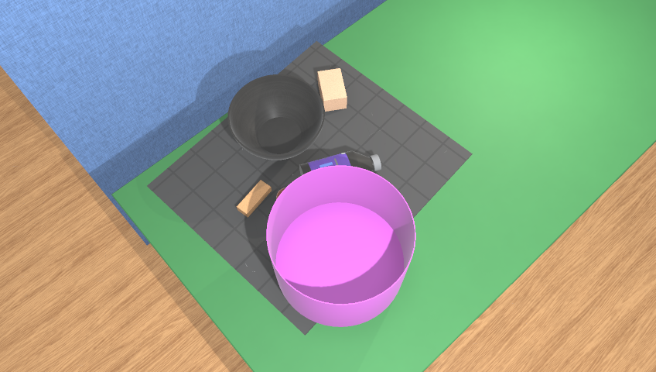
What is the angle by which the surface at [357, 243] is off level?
0°.
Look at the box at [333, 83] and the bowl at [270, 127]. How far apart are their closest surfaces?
2.5 cm.
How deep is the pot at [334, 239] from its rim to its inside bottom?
13.9 cm.
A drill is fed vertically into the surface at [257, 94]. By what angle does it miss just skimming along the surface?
27°.
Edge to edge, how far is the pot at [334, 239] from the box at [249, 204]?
7.1 cm.
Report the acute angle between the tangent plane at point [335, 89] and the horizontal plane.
0°.
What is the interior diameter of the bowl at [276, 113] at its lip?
17.2 cm.
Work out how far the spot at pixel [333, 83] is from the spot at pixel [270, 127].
15.1 cm.
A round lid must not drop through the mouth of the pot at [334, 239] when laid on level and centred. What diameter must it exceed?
22.6 cm.
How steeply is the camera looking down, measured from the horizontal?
64°.
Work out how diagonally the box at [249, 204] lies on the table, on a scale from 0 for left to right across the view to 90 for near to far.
53°.
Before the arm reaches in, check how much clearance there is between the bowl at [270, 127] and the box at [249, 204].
4.1 cm.
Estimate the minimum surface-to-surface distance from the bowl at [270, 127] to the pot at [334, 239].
7.9 cm.
